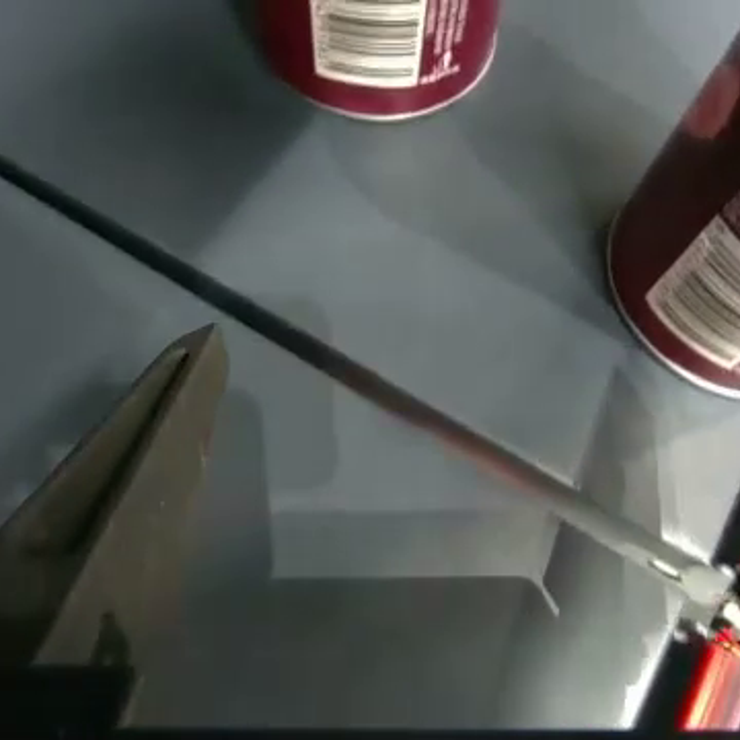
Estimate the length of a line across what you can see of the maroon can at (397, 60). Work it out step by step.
Physical size ≈ 5.8 cm
Endpoints: (270, 60), (490, 60)
Size in pixels = 490 - 270 = 220 px
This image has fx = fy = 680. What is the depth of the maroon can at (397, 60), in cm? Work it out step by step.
Depth = focal length * physical size / size in pixels = 680 * 5.8 / 220 = 17.9 cm
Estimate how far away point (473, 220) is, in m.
0.173
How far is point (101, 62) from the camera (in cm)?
17.8
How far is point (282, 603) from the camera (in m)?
0.138
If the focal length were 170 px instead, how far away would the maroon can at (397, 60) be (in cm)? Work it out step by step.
Depth = focal length * physical size / size in pixels = 170 * 5.8 / 220 = 4.5 cm
